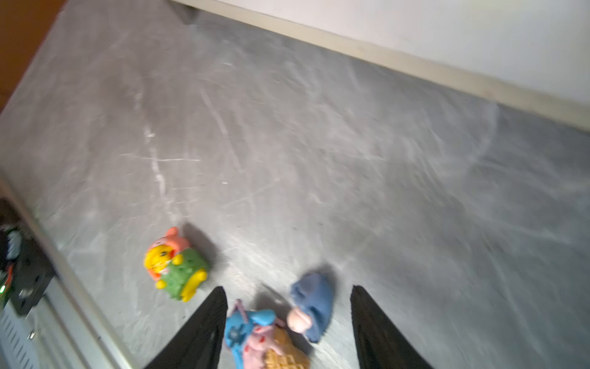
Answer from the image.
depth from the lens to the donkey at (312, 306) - 157 millimetres.
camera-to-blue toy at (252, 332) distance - 165 millimetres.
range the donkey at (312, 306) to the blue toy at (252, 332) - 53 millimetres.
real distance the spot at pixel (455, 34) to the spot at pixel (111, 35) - 487 millimetres.
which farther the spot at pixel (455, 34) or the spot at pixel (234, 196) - The spot at pixel (234, 196).
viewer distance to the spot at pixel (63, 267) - 283 millimetres.
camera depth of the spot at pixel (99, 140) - 310 millimetres.
